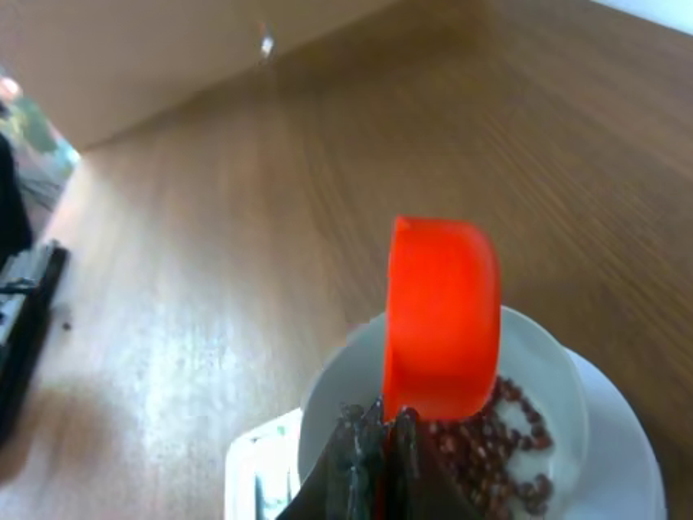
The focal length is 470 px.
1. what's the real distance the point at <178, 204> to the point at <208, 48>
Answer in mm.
378 mm
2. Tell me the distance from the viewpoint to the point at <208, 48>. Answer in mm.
832 mm
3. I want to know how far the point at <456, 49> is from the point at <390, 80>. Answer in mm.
100 mm
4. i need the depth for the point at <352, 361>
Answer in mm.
230 mm
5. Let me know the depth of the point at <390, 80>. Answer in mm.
627 mm
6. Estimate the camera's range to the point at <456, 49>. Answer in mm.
622 mm
